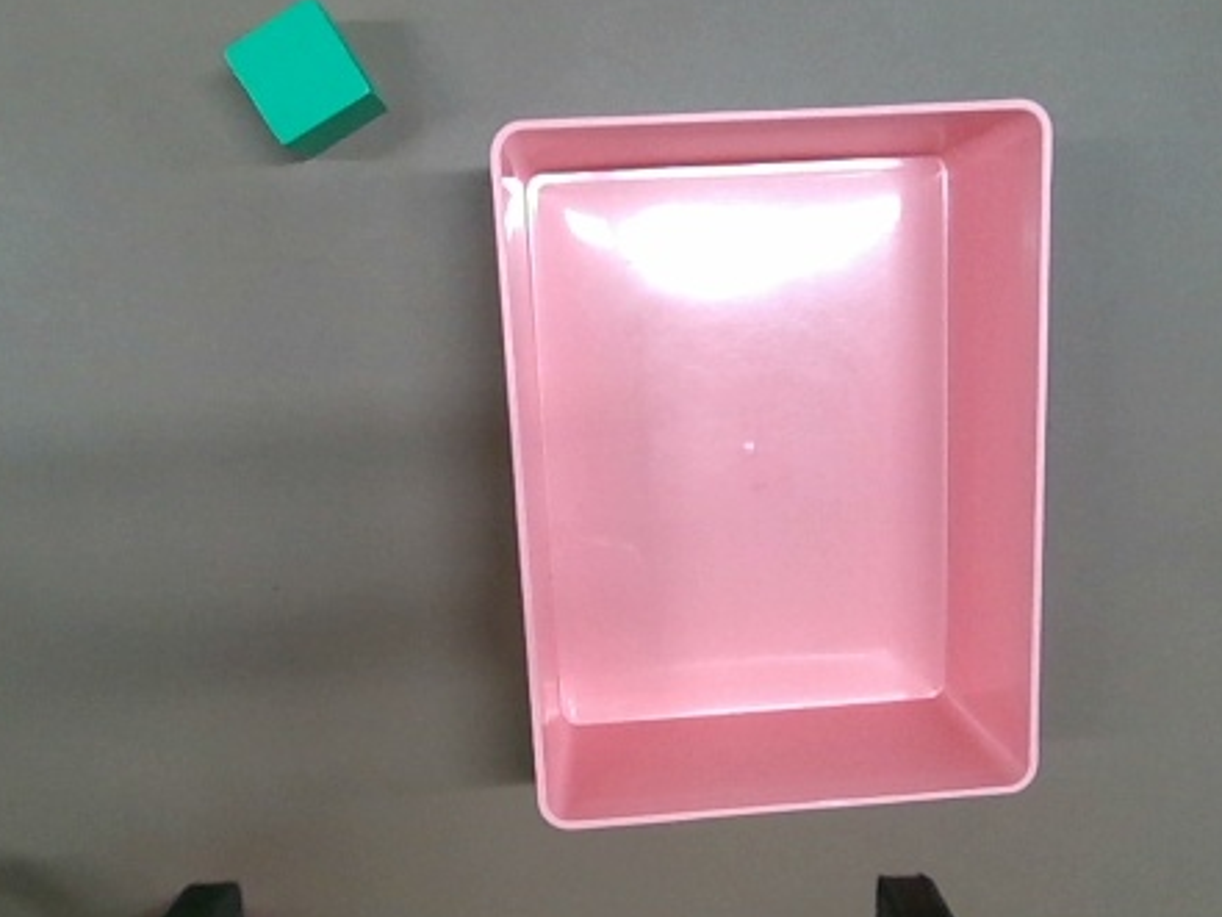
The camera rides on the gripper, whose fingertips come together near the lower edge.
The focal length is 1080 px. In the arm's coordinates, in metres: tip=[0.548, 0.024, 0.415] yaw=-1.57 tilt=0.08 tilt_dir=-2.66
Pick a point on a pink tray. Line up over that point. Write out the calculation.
Pink tray: pixel (777, 317)
Where the gripper would land: (575, 472)
Offset right in the picture ≈ 0.108 m
Offset up in the picture ≈ 0.081 m
Picture right, in the arm's axes = (cos(yaw), sin(yaw)) = (cos(-1.57), sin(-1.57)) = (0.001, -1.000)
Picture up, in the arm's axes = (-sin(yaw), cos(yaw)) = (1.000, 0.001)
Move = offset right × picture right + offset up × picture up = 0.108 × (0.001, -1.000) + 0.081 × (1.000, 0.001) = (0.081, -0.108) m
Target = tip + move = (0.548, 0.024) + (0.081, -0.108) = (0.629, -0.084) m
Distance to move = √(0.081² + (-0.108)²) = 0.135 m
Lined up before moving (within 0.02 m)? 0.135 ≥ 0.02, so no
